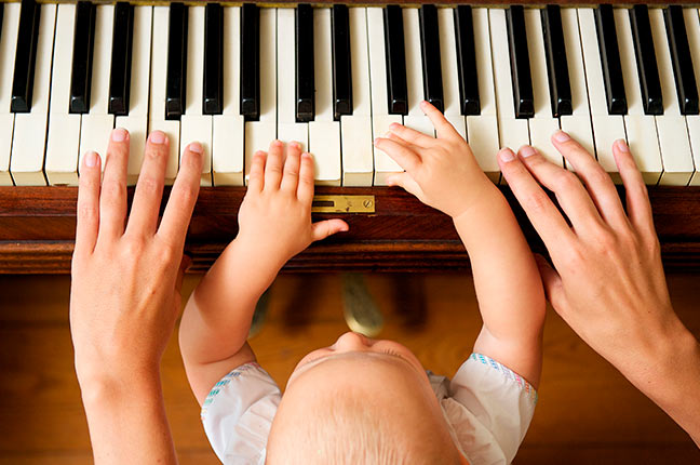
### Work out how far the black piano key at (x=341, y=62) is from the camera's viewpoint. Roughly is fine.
72 cm

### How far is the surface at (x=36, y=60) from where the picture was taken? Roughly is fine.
71 cm

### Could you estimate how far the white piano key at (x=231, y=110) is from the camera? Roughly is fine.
71 cm

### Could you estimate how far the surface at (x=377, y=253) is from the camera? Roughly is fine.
74 cm

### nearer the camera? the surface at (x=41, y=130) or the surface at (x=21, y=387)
the surface at (x=41, y=130)

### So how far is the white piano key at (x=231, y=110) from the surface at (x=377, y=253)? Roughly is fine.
14 cm

